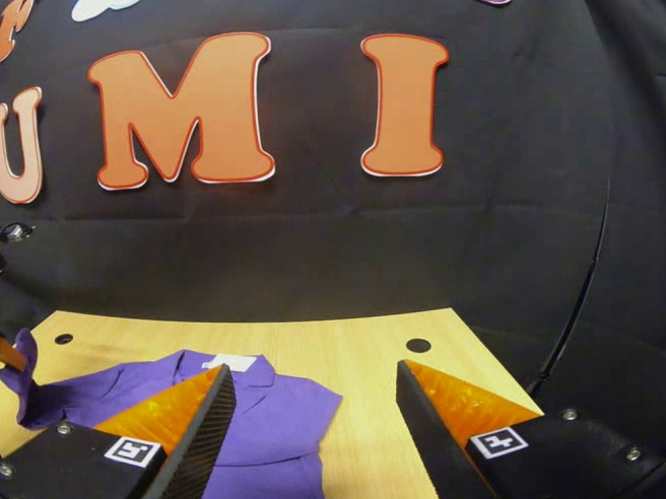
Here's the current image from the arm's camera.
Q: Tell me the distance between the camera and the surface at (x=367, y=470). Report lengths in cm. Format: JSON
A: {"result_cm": 33.9}
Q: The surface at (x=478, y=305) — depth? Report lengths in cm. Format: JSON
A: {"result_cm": 76.2}
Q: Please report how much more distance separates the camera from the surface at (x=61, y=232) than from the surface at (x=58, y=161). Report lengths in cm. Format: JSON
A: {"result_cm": 7.8}
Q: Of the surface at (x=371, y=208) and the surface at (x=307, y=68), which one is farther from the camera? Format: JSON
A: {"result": "surface at (x=371, y=208)"}
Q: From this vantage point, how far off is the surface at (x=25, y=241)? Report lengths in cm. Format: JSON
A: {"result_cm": 54.6}
